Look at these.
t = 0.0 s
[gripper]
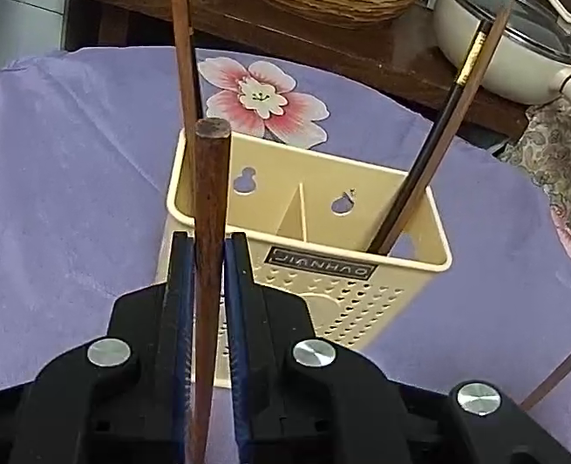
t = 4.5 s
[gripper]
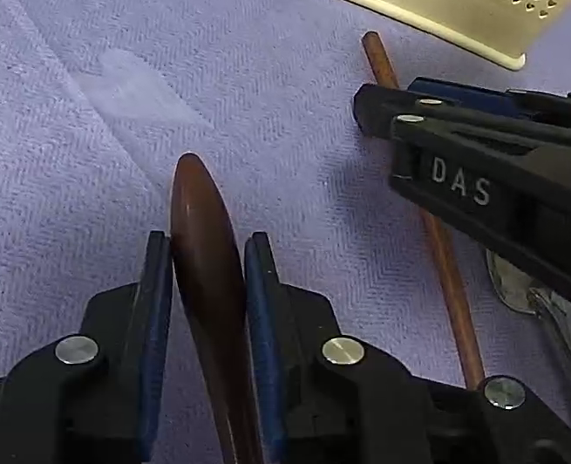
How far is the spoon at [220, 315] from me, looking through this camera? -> The spoon at [220, 315] sits about 12.0 cm away.
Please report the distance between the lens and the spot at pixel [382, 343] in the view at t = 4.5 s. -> Roughly 16.8 cm from the viewpoint.
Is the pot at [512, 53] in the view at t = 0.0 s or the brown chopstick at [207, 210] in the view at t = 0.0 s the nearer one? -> The brown chopstick is in front.
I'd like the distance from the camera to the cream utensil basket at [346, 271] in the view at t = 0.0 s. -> About 25.7 cm from the camera.
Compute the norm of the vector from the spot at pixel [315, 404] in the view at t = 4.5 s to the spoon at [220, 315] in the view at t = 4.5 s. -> It's about 4.5 cm.
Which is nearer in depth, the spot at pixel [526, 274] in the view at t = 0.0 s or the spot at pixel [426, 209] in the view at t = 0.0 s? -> The spot at pixel [426, 209] in the view at t = 0.0 s, I think.
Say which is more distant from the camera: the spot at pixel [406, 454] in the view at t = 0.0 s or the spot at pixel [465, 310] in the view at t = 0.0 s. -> The spot at pixel [465, 310] in the view at t = 0.0 s is the farther one.
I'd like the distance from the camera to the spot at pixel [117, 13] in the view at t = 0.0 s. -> It's 76.2 cm away.
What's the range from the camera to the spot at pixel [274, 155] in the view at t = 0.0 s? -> Estimated at 29.0 cm.
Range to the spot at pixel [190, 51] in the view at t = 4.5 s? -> 18.6 cm.
